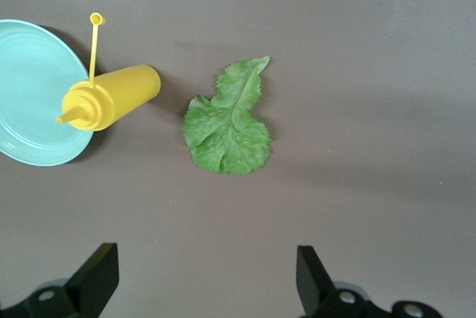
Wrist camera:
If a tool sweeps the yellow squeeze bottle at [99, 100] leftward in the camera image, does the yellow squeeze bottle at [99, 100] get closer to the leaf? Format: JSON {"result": "no"}
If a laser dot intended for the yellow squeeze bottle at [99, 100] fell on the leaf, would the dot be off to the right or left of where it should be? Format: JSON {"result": "right"}
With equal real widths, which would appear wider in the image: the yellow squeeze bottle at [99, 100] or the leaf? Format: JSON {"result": "the yellow squeeze bottle"}
